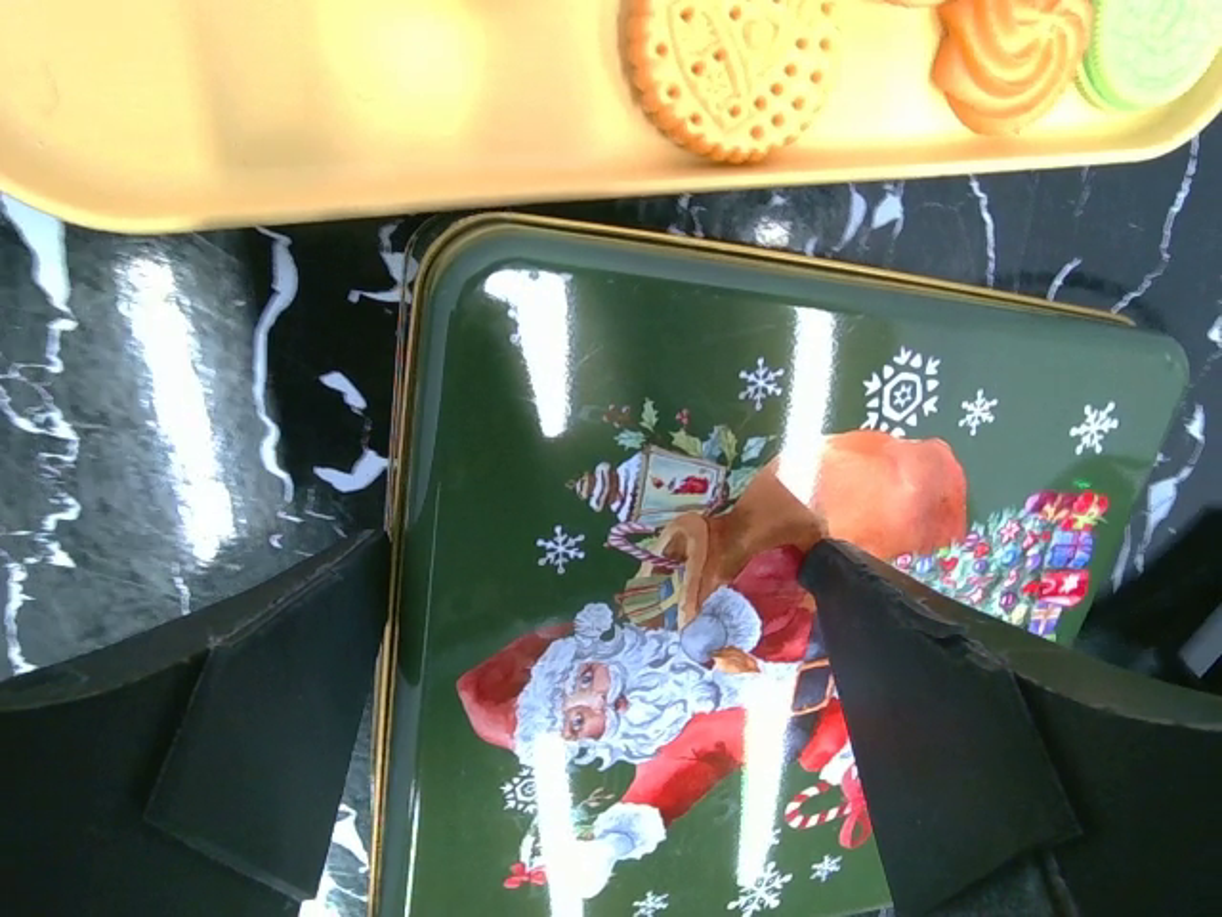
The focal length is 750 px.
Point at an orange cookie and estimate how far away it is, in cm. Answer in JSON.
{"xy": [732, 75], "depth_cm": 15.9}
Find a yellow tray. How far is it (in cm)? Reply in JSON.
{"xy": [155, 115], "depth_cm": 13.9}
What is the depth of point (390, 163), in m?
0.155
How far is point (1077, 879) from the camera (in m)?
0.069
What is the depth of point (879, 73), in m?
0.180
